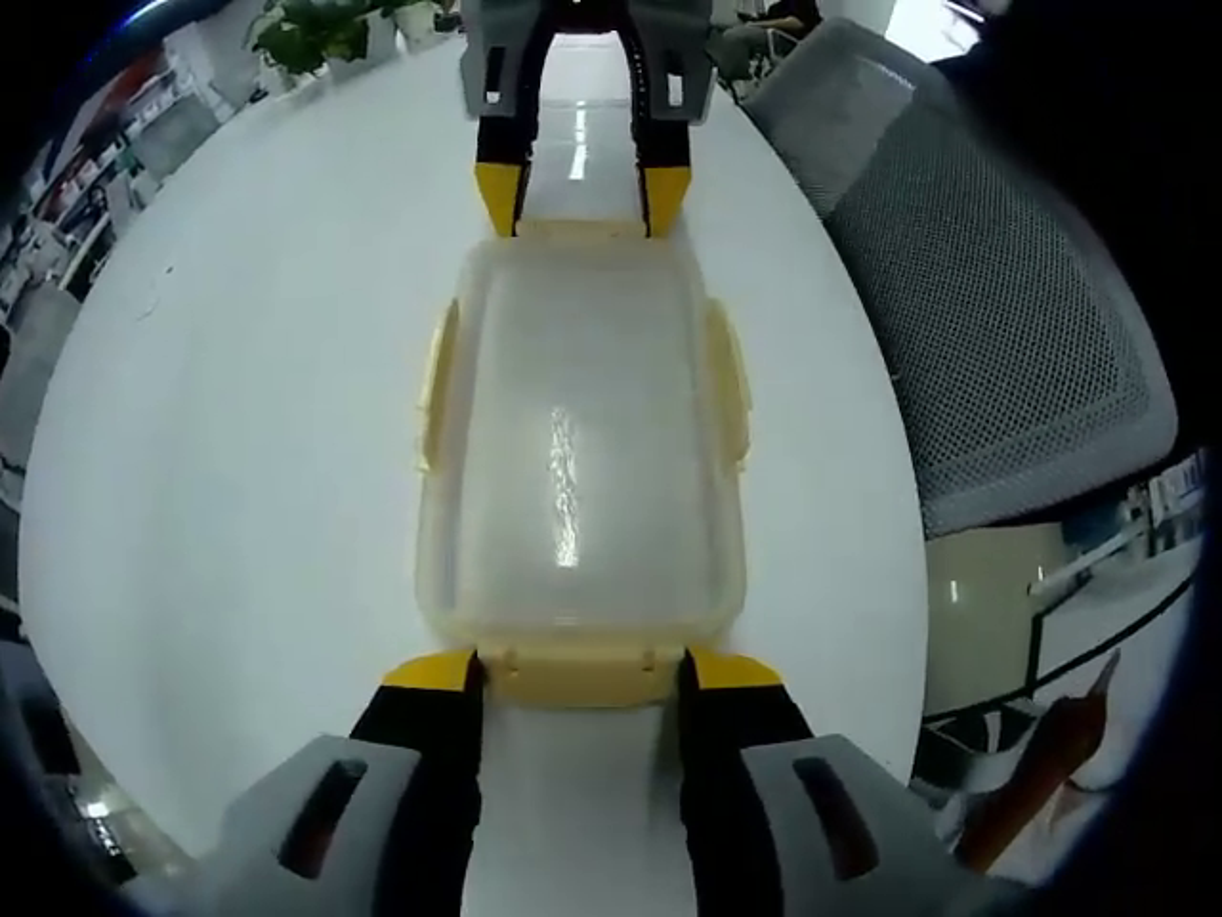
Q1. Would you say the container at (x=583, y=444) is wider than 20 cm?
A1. no

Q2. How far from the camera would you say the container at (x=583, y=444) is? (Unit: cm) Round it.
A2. 14

